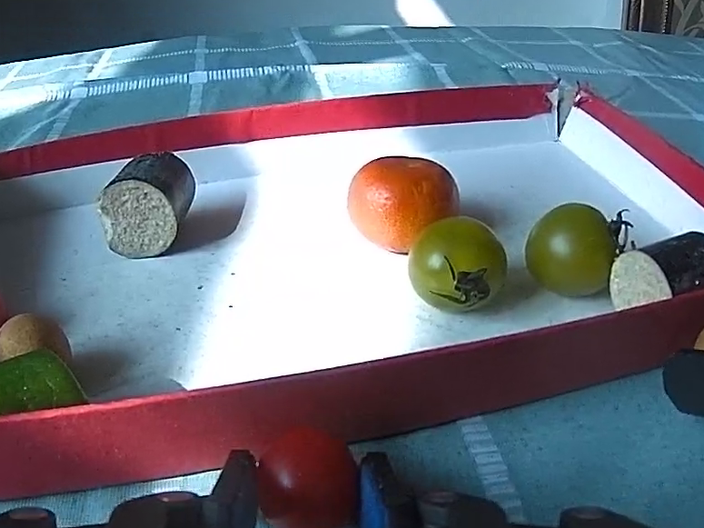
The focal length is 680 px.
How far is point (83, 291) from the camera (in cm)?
25.1
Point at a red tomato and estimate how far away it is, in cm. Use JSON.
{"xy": [307, 471], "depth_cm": 14.3}
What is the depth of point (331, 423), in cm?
17.5
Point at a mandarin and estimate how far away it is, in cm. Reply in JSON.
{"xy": [398, 195], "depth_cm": 25.2}
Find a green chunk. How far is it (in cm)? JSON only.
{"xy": [34, 380], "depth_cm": 16.4}
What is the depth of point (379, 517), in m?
0.11
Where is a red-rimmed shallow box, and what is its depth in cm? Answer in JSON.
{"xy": [272, 319], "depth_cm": 23.4}
